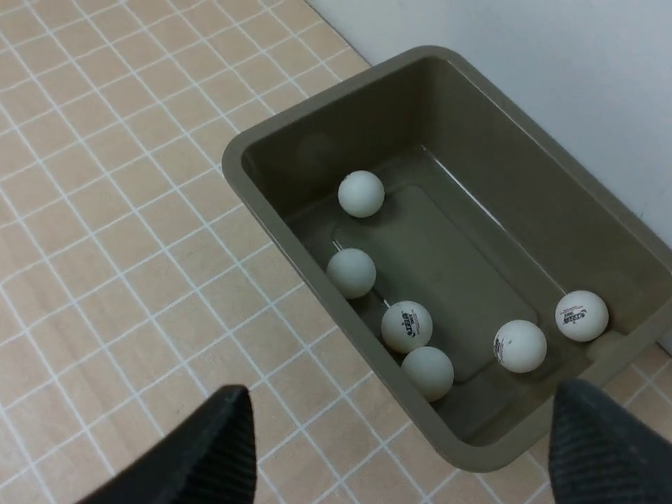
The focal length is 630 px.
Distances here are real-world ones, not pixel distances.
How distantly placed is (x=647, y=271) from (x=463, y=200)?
17.5 centimetres

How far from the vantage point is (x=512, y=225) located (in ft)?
1.796

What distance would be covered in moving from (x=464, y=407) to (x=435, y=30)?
1.059 feet

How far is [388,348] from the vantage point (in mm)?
492

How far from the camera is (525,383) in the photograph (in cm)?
48.4

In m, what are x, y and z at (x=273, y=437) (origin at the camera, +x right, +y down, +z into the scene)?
(-0.045, 0.135, 0.463)

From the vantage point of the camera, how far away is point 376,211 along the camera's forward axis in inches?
21.70

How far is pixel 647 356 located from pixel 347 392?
0.246 m

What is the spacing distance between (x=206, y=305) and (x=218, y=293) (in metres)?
0.013

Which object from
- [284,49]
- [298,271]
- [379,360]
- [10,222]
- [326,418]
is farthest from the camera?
[284,49]

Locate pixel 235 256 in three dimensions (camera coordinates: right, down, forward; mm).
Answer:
(-84, 4, 540)

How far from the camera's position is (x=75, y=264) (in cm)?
53.3

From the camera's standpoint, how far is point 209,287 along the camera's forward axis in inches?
20.66

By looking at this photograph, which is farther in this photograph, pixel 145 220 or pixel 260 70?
pixel 260 70

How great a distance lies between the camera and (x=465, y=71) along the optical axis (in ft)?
1.730

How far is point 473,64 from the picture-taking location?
0.538 metres

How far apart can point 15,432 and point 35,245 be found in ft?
0.508

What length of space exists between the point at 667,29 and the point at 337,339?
312mm

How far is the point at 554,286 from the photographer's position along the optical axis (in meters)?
0.528

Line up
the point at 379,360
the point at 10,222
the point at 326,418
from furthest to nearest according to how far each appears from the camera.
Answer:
the point at 10,222, the point at 326,418, the point at 379,360

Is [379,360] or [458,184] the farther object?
[458,184]

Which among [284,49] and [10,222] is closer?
[10,222]

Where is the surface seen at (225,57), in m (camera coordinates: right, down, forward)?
(-0.111, -0.196, 0.657)
